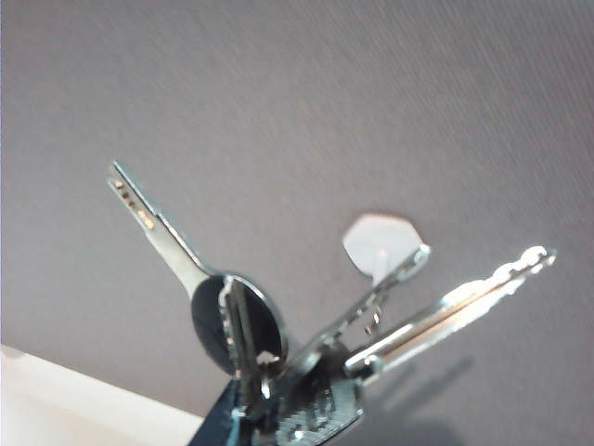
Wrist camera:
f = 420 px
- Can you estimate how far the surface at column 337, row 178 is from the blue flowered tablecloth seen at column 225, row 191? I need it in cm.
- I don't see the blue flowered tablecloth anywhere in the frame.
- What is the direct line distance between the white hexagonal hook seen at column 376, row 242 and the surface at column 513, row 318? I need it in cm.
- Roughly 6.3 cm in a straight line.
